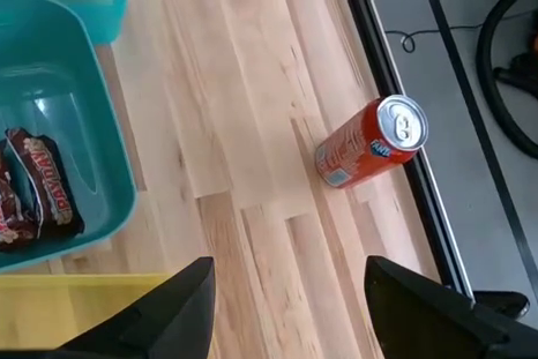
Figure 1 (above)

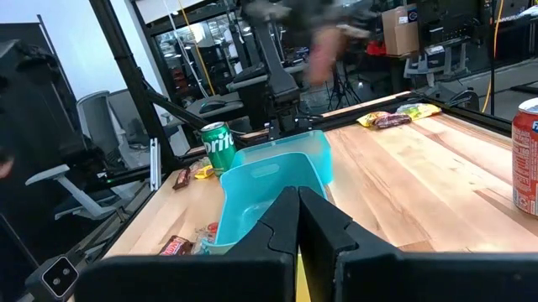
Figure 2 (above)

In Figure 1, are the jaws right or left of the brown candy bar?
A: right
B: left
A
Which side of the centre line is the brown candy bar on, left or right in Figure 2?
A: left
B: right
A
